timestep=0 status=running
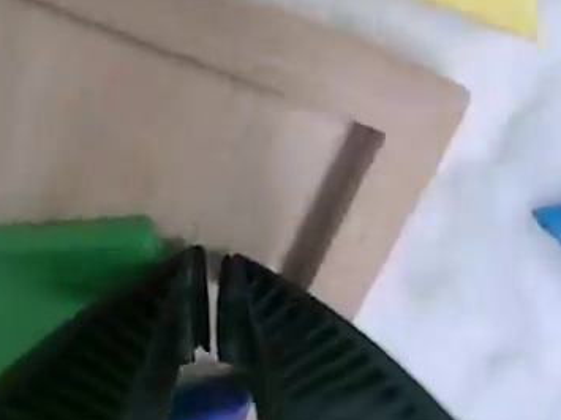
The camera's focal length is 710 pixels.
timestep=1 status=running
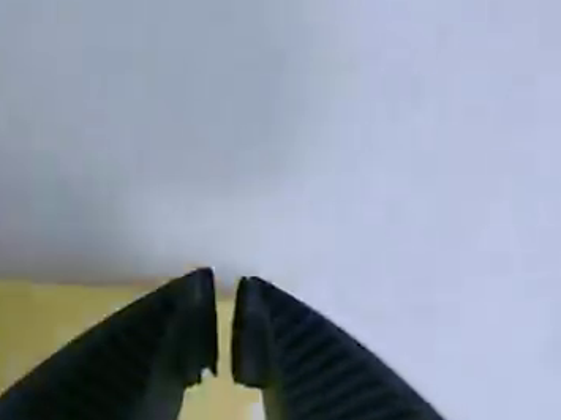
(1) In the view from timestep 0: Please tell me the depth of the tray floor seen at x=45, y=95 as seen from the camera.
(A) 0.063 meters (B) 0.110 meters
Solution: (B) 0.110 meters
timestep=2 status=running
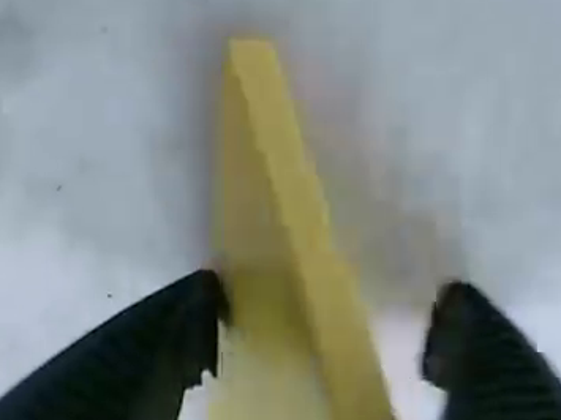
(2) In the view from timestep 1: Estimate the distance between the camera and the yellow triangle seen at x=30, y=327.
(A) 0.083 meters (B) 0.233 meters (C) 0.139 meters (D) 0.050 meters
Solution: (C) 0.139 meters
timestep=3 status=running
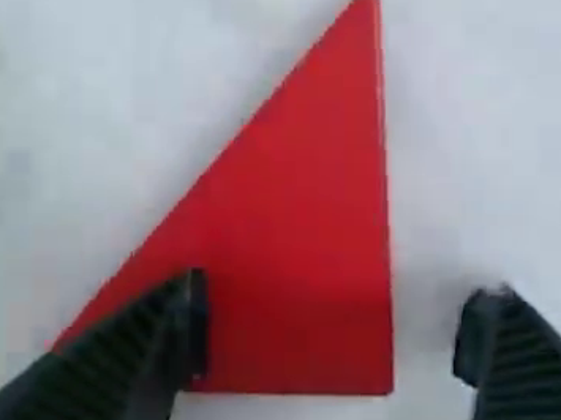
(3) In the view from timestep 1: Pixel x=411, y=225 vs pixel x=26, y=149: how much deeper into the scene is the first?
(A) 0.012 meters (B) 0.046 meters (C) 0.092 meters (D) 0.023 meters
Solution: (D) 0.023 meters
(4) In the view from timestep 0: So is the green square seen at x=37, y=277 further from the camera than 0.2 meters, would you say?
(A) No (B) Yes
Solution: (A) No
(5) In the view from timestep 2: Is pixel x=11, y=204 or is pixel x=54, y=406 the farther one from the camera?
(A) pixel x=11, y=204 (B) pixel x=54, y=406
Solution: (A) pixel x=11, y=204
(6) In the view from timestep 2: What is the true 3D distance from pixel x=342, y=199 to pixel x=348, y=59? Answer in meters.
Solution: 0.022 meters
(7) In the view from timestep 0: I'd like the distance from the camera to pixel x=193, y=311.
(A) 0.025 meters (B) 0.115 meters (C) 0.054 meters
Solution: (B) 0.115 meters
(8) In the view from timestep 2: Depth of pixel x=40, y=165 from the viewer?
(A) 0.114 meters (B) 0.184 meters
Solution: (A) 0.114 meters
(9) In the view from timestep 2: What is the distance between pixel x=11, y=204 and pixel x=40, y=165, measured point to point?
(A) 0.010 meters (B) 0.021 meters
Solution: (A) 0.010 meters
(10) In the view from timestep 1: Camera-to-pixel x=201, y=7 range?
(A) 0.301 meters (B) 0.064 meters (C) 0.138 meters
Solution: (C) 0.138 meters
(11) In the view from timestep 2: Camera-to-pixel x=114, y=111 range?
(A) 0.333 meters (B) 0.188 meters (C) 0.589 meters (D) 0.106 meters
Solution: (D) 0.106 meters
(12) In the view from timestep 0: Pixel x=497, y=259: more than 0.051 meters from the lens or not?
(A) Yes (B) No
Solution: (A) Yes
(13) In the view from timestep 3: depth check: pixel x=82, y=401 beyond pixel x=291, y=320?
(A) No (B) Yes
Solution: (A) No
